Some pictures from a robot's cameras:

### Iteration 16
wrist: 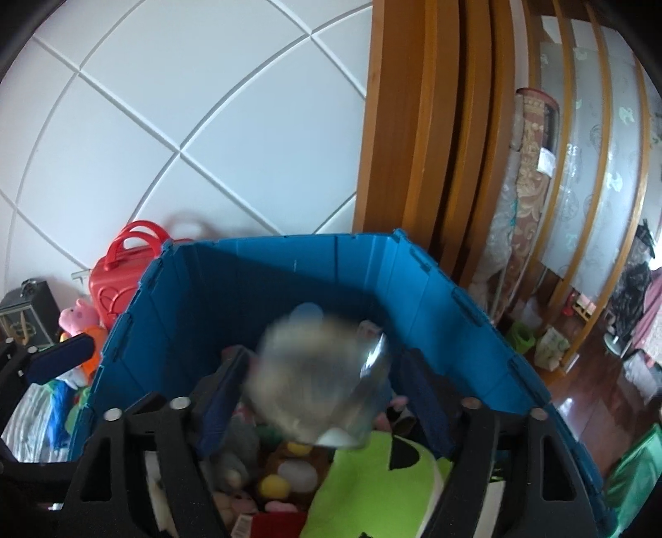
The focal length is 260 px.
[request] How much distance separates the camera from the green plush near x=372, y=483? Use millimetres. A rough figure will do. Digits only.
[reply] 129

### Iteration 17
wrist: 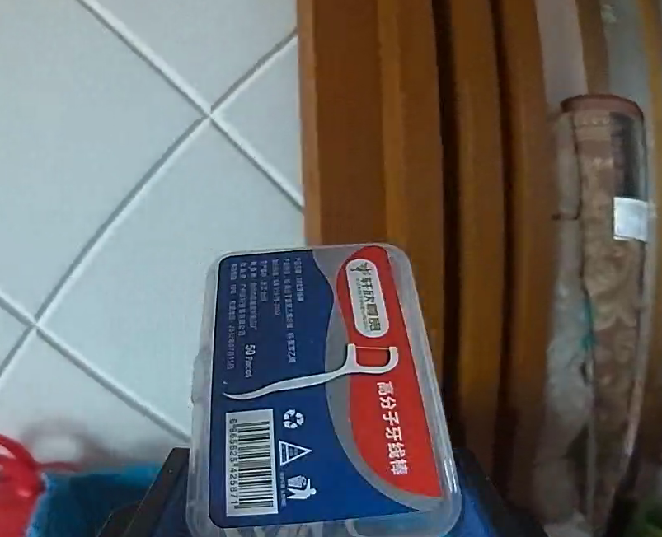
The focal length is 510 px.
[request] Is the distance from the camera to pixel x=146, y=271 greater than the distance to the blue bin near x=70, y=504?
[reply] Yes.
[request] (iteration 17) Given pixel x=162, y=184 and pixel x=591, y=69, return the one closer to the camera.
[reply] pixel x=162, y=184

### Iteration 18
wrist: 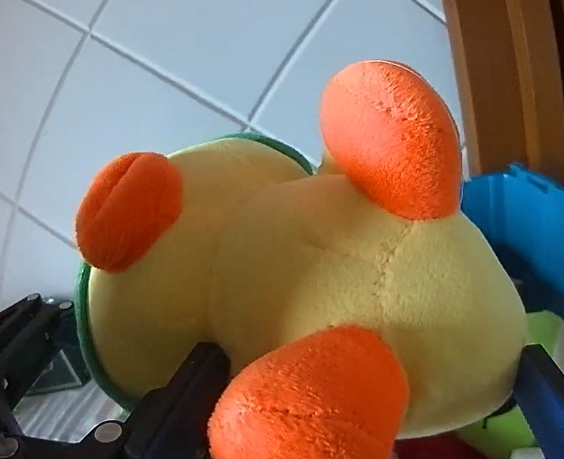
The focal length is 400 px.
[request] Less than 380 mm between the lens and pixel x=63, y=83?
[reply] No.
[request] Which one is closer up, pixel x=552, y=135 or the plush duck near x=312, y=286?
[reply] plush duck near x=312, y=286
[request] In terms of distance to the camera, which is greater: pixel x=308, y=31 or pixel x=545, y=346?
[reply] pixel x=308, y=31
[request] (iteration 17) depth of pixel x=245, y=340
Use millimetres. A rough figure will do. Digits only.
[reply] 115

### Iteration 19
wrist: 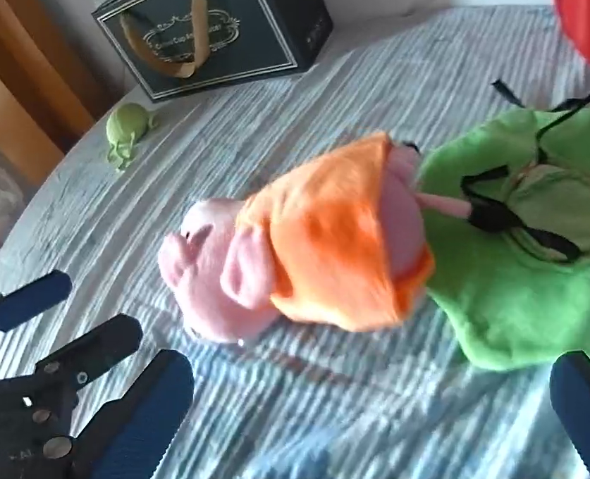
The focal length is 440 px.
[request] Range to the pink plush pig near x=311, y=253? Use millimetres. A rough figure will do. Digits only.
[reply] 222
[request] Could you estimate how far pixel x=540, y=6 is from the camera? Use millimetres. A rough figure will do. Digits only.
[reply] 390
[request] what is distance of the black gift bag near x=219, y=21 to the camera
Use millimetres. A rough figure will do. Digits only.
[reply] 456
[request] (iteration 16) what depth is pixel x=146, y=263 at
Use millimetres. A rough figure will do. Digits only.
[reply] 428
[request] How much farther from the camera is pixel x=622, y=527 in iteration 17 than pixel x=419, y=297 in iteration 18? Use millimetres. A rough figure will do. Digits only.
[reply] 968

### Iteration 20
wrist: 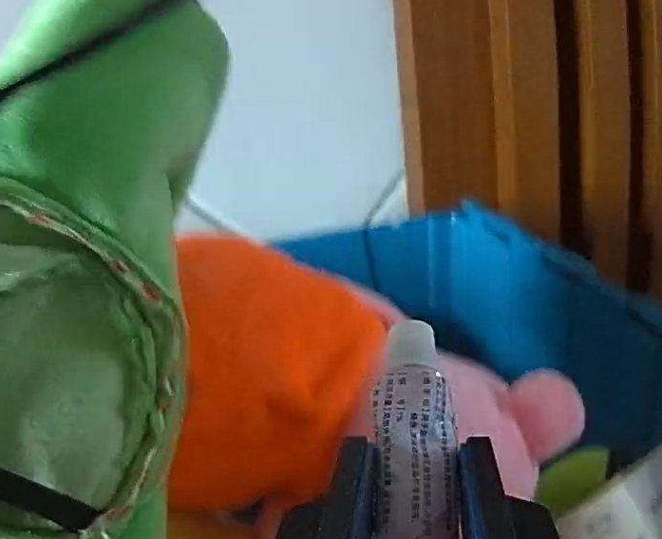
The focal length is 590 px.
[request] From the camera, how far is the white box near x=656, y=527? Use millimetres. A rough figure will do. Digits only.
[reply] 180
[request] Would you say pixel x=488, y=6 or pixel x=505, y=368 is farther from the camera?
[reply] pixel x=488, y=6
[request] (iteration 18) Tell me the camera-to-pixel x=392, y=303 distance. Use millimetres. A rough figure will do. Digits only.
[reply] 95
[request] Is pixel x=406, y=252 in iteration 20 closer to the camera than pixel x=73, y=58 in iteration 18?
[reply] Yes.
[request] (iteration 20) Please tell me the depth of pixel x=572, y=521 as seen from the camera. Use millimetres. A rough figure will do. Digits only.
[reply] 199
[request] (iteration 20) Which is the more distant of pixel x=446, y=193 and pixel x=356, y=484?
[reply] pixel x=446, y=193
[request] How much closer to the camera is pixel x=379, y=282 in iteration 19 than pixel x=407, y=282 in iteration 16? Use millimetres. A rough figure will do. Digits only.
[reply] 180
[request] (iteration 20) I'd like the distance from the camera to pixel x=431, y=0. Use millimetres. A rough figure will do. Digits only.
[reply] 701
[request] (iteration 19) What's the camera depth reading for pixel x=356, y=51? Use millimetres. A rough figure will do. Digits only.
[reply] 472
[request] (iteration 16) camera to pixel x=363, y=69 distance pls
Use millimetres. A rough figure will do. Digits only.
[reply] 476
